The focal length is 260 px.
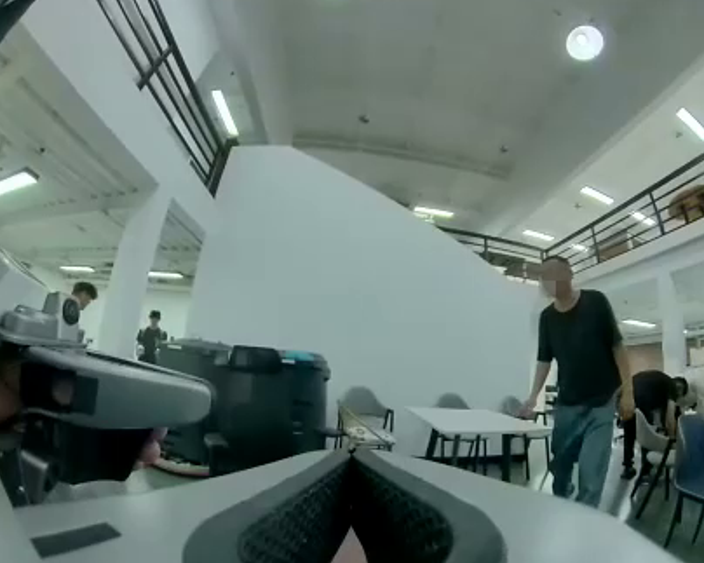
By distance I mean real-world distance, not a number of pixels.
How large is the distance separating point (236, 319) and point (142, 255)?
105.0 cm

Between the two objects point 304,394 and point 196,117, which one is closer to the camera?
point 304,394

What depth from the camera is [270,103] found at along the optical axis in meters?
4.239

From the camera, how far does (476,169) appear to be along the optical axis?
5.800 meters

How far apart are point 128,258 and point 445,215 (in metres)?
7.280

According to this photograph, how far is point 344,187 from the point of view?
117.44 inches

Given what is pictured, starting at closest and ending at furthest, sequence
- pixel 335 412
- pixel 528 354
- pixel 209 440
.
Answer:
1. pixel 209 440
2. pixel 335 412
3. pixel 528 354

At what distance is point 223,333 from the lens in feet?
7.916

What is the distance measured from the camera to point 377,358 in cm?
245.9

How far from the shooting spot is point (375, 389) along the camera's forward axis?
2.366 m

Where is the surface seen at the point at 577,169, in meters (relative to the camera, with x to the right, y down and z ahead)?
(4.023, -2.148, 3.807)

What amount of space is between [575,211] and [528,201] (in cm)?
190.8

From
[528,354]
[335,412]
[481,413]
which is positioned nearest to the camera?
[481,413]

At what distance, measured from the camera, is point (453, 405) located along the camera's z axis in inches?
93.27

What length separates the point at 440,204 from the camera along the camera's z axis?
7.359 metres

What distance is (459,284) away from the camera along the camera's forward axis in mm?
2761

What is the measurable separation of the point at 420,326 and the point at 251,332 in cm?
169.1

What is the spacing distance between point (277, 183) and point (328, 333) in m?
1.812

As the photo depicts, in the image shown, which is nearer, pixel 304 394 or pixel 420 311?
pixel 304 394

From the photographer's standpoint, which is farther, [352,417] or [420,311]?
[420,311]

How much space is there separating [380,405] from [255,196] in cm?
261.9

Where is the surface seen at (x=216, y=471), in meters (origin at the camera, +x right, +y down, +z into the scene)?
(-0.605, 0.820, 0.898)

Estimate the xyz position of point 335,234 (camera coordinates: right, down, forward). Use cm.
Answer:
(-17.5, -50.2, 280.1)
